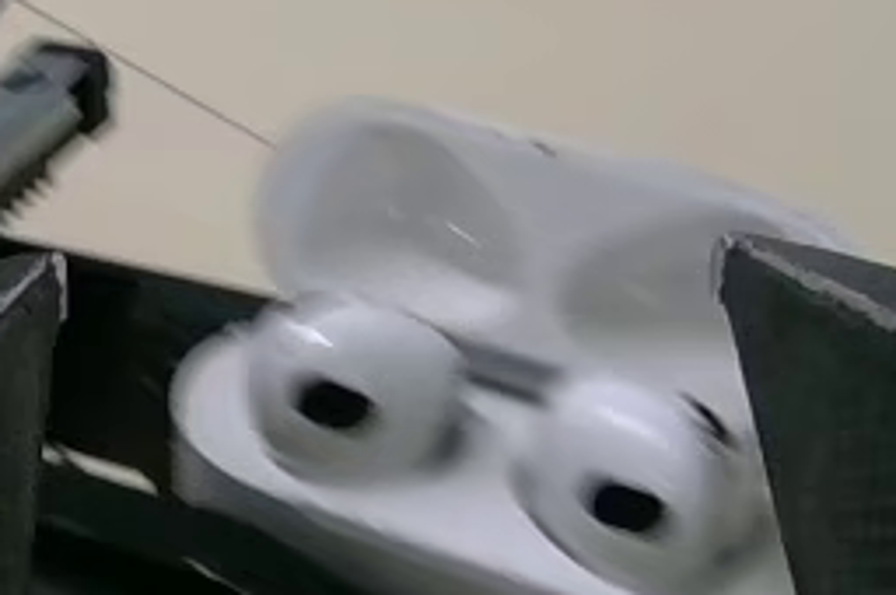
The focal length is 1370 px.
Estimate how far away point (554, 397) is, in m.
0.118
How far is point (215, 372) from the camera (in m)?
0.127
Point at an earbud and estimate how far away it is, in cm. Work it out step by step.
Position in the image: (351, 379)
Edge pixels: (250, 390), (460, 390)
Size in the image = 460 - 250 = 210 px
Actual size ≈ 1.8 cm
Depth = focal length * actual size / size in the image = 1370 * 1.8 / 210 = 11.7 cm
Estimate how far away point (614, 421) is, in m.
0.107
